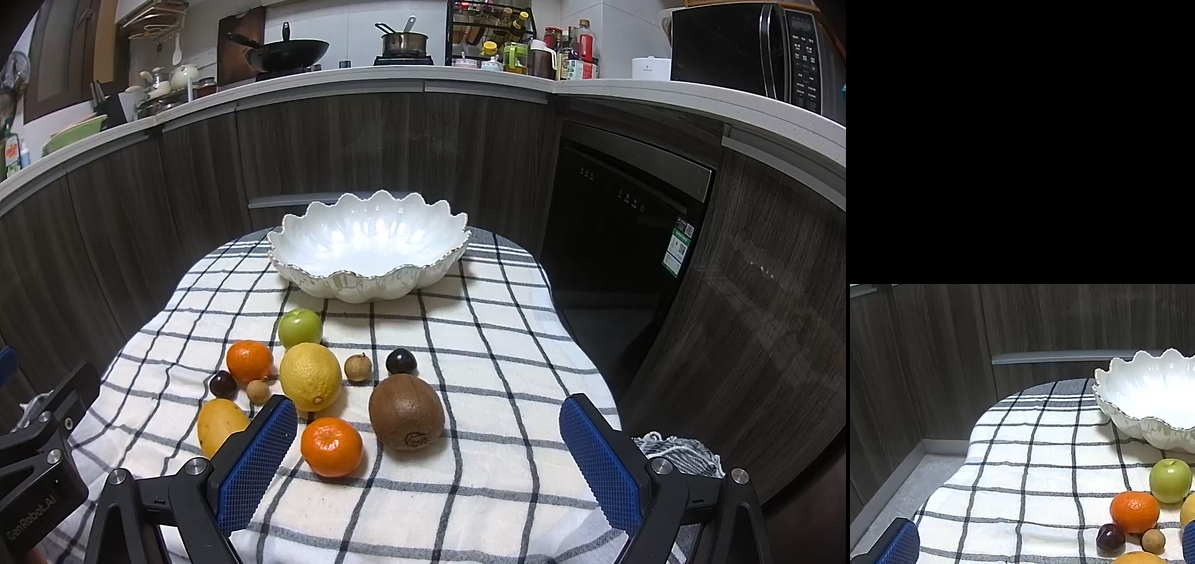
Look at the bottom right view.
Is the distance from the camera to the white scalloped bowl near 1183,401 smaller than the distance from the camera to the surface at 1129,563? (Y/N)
N
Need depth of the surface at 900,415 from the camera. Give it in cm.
120.2 centimeters or so.
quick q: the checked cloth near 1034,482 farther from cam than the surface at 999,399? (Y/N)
N
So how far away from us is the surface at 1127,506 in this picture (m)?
Approximately 0.274 meters.
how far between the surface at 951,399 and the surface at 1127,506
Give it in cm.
102.4 centimeters or so.
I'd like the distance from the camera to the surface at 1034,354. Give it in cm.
It's roughly 104.7 centimeters from the lens.
